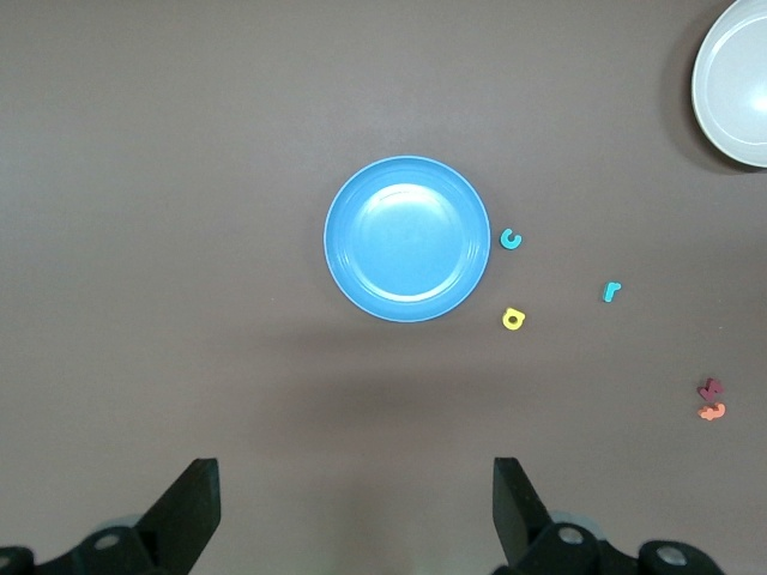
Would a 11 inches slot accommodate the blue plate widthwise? yes
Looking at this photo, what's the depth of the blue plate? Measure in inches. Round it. 23
